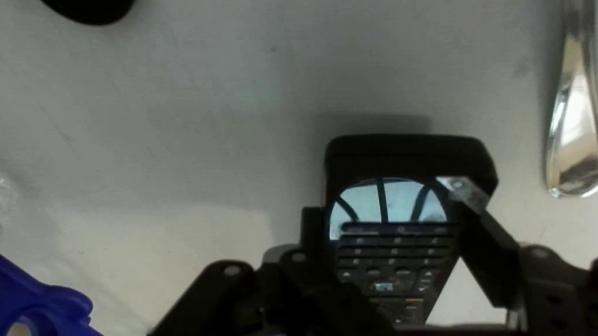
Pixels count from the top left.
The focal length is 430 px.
Find the depth of the point at <526, 62>.

The camera is 13.6 centimetres from the point at <526, 62>.

In terms of distance to the camera, which is greater: the point at <302, 110> or the point at <240, 268>?

The point at <302, 110> is the farther one.

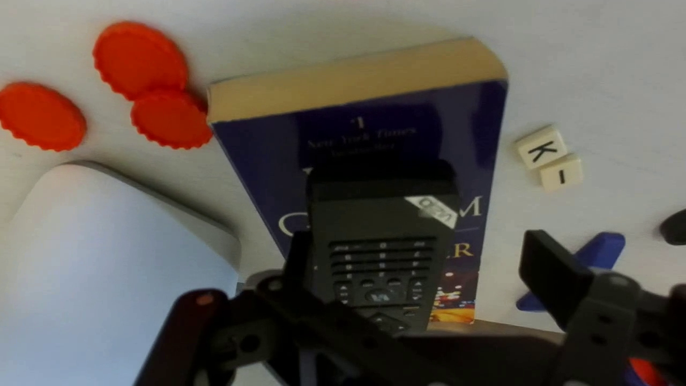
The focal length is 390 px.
Find the depth of the point at <645, 230>.

The camera is 24.3 centimetres from the point at <645, 230>.

In terms of distance to the camera, which is greater: the point at <613, 203> or the point at <134, 152>?

The point at <613, 203> is the farther one.

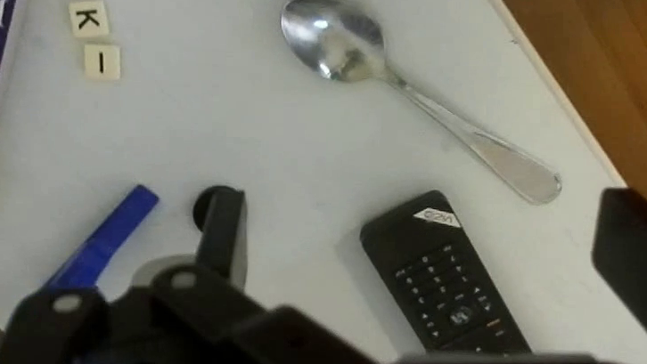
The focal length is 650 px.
Find the depth of the point at <507, 155>.

The camera is 37.8 centimetres from the point at <507, 155>.

In terms of distance to the camera, which is greater: the point at <8, 62> or the point at <527, 348>?

The point at <527, 348> is the farther one.

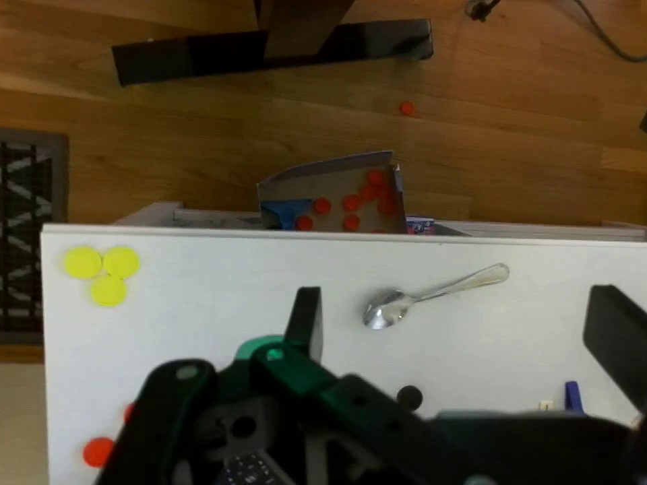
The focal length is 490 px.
Find the depth of the point at <5, 133>.

The camera is 105.0 centimetres from the point at <5, 133>.

In terms of distance to the camera, which is greater: the point at <327, 302> or the point at <99, 25>?

The point at <99, 25> is the farther one.

